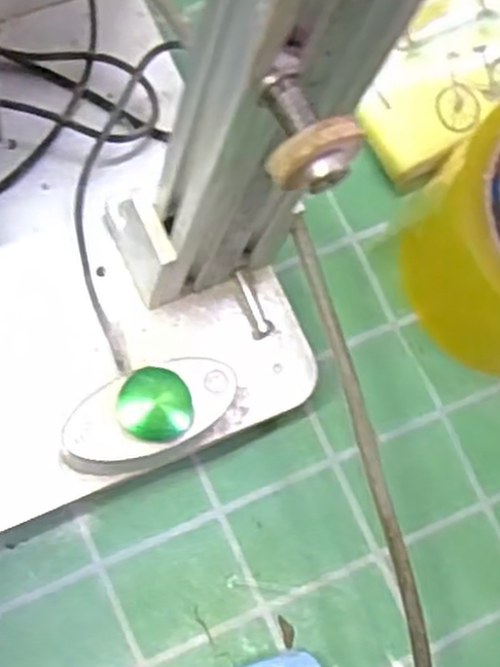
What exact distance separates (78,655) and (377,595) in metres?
0.112

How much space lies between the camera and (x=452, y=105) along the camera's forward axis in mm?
354

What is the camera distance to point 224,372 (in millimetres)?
267

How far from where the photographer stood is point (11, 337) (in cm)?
28.0

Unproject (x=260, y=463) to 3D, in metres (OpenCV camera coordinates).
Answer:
(0.004, 0.049, 0.308)

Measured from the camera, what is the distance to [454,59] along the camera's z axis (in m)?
0.359

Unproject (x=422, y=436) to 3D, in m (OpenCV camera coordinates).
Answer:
(0.065, 0.040, 0.323)

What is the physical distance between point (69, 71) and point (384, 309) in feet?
0.491

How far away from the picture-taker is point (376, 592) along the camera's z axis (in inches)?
11.91

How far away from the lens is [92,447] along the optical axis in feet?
0.816

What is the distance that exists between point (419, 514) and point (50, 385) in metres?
0.146

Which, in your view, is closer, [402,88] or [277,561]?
[277,561]

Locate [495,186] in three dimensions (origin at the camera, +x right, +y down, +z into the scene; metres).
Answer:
(0.083, -0.049, 0.308)

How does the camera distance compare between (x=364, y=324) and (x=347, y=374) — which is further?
(x=364, y=324)

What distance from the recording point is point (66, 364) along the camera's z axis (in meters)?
0.282

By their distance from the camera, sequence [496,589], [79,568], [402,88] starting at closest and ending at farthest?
[79,568], [496,589], [402,88]

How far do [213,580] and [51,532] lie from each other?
0.200 ft

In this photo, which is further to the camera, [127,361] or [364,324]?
[364,324]

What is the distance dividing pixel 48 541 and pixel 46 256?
0.102 meters

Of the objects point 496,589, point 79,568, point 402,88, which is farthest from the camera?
point 402,88

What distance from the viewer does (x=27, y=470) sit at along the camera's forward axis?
0.872ft

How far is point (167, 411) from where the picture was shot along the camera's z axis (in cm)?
25.5

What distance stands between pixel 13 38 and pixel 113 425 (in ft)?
0.518
